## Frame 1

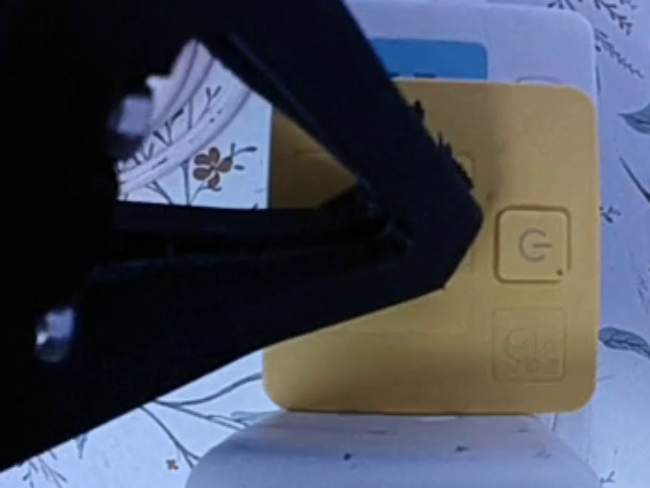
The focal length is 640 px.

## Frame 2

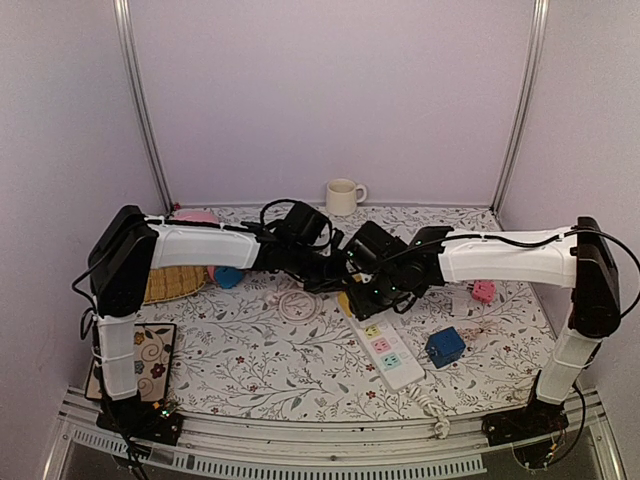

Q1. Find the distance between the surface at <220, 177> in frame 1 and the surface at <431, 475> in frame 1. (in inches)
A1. 5.7 inches

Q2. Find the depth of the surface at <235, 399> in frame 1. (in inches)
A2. 7.7 inches

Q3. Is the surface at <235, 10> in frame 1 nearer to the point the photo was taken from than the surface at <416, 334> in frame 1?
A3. yes

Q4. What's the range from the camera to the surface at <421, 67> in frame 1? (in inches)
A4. 6.5 inches

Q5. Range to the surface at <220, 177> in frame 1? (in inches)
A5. 7.9 inches

